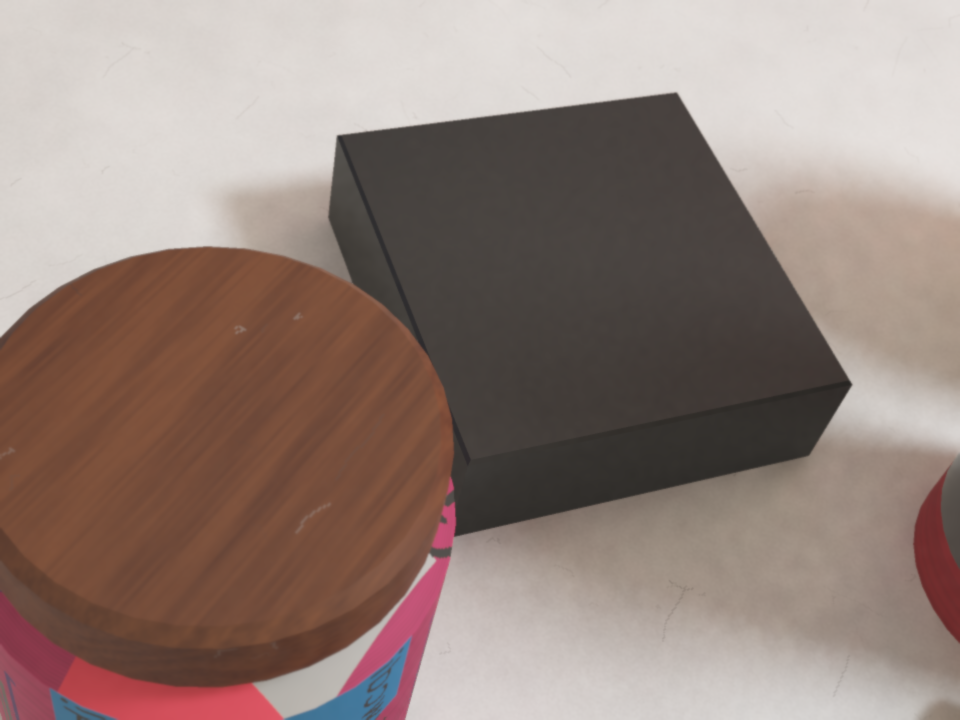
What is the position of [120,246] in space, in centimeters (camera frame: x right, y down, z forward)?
(-8.4, -2.6, 32.6)

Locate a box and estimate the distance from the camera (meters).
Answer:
(584, 303), 0.298 meters

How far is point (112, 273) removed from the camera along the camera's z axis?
0.649 ft

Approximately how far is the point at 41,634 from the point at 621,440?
5.26 inches

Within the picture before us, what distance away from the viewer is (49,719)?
190 millimetres

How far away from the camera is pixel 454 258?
0.300 meters

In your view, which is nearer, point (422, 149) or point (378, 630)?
point (378, 630)

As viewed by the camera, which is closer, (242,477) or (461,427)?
(242,477)

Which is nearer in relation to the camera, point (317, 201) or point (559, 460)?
point (559, 460)

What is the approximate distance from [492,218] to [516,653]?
9.5cm

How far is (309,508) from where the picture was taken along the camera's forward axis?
0.180m

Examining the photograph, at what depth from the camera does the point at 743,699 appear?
0.918 ft

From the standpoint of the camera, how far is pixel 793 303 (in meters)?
0.308

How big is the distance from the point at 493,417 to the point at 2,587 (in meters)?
0.118

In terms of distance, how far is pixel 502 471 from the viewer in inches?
10.85

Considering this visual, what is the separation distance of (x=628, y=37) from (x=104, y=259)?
6.56 inches

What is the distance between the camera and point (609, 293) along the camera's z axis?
30.1 centimetres

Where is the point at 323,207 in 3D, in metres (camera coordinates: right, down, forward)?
(-0.038, -0.037, 0.343)
